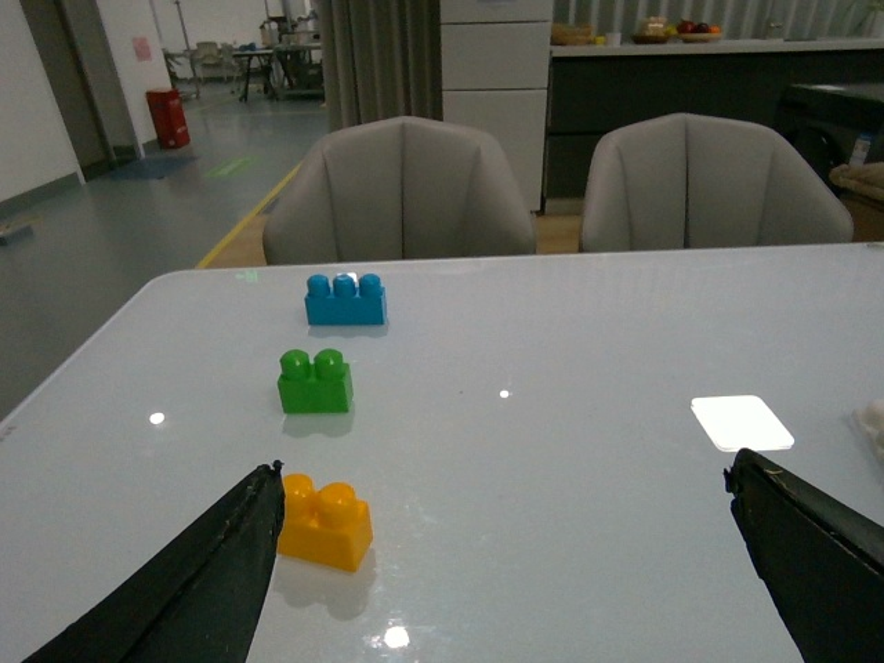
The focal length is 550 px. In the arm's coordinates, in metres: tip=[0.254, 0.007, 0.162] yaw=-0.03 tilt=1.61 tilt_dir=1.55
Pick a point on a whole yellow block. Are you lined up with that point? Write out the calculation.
Whole yellow block: pixel (325, 522)
Spot straight below the gripper: below the image
Offset right in the image ~ -0.082 m
Offset up in the image ~ 0.187 m
Image right, in the arm's axes = (cos(yaw), sin(yaw)) = (cos(-0.03), sin(-0.03)) = (1.000, -0.030)
Image up, in the arm's axes = (-sin(yaw), cos(yaw)) = (0.030, 1.000)
Move = offset right * image right + offset up * image up = -0.082 * (1.000, -0.030) + 0.187 * (0.030, 1.000) = (-0.076, 0.189) m
Goal = tip + move = (0.254, 0.007) + (-0.076, 0.189) = (0.178, 0.196) m
Length of the move = sqrt((-0.076)**2 + 0.189**2) = 0.204 m
Lined up (within 0.02 m)? 0.204 >= 0.02, so no
